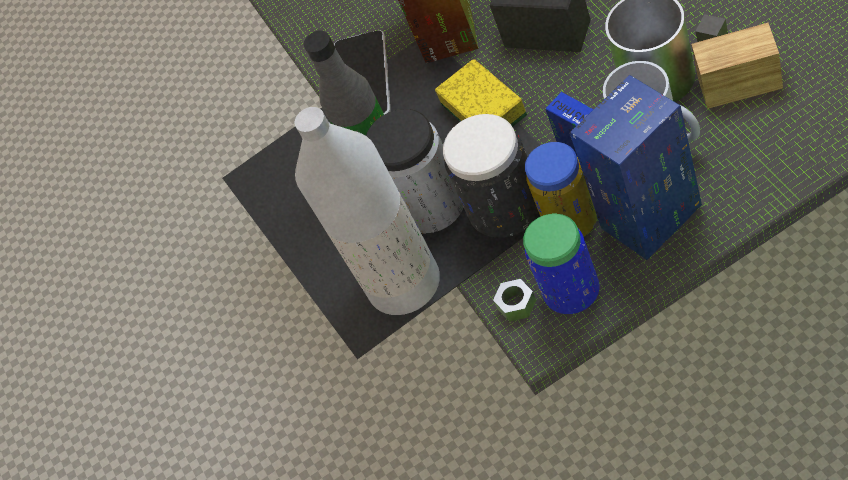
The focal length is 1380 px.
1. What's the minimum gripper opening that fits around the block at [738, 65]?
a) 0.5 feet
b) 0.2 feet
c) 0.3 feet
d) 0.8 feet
c) 0.3 feet
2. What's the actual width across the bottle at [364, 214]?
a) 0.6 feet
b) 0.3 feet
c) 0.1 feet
b) 0.3 feet
